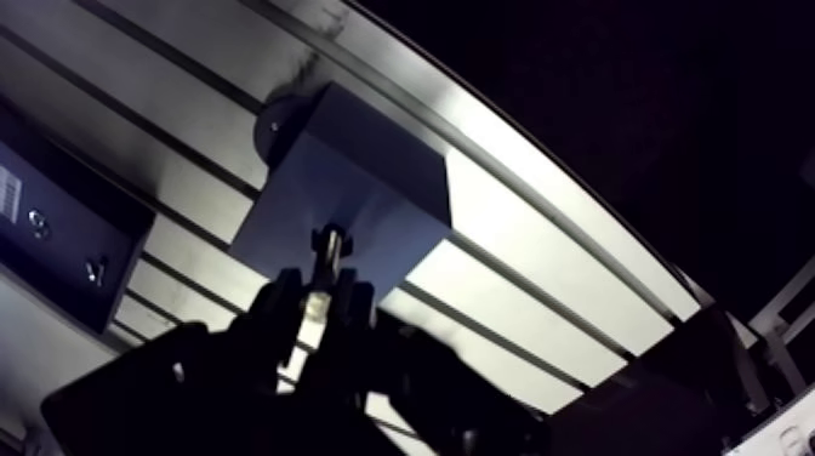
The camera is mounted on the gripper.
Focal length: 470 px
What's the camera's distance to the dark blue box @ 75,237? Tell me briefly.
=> Looks like 0.287 m.
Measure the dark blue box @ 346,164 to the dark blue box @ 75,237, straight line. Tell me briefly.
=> Around 0.250 m.
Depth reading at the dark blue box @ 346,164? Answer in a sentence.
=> The camera is 0.180 m from the dark blue box @ 346,164.
